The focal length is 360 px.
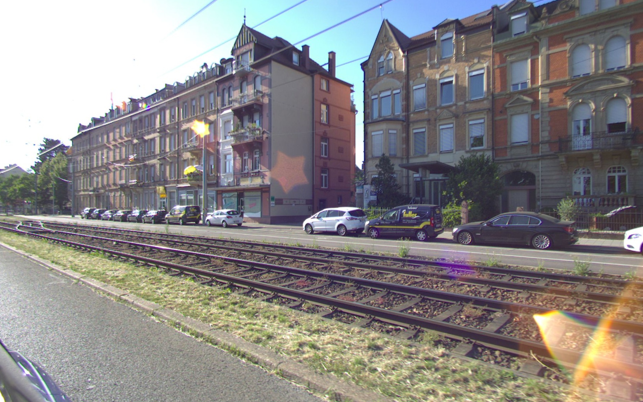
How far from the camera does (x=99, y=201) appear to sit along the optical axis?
65.2 meters

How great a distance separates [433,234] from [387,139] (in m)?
14.1

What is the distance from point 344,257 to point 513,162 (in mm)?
19211

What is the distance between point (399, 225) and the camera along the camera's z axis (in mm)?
18857

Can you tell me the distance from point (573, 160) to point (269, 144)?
23495mm

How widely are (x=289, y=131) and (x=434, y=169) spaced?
15.6 meters

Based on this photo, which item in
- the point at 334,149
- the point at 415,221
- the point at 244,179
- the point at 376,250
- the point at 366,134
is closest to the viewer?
the point at 376,250

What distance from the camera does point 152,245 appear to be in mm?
15207

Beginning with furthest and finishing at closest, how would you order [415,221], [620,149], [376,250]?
[620,149]
[415,221]
[376,250]

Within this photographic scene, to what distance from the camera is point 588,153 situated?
2131 centimetres

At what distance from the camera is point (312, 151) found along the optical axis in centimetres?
3713

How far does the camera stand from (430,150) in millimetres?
29054

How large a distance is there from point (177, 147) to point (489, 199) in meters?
37.1

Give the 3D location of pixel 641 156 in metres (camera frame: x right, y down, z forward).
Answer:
(17.98, -2.45, 20.00)

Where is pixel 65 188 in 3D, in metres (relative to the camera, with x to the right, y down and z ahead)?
(-56.81, -2.83, 80.34)

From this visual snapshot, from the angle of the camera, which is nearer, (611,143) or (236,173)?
(611,143)

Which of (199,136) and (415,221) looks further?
(199,136)

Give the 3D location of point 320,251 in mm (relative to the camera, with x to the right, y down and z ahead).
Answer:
(-33, 1735, 12634)

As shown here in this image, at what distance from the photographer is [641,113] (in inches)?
797

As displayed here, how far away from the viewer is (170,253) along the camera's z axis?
12089 millimetres

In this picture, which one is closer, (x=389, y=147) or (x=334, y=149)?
(x=389, y=147)

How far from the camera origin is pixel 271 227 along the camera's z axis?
32.1 meters

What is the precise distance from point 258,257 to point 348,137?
3200cm
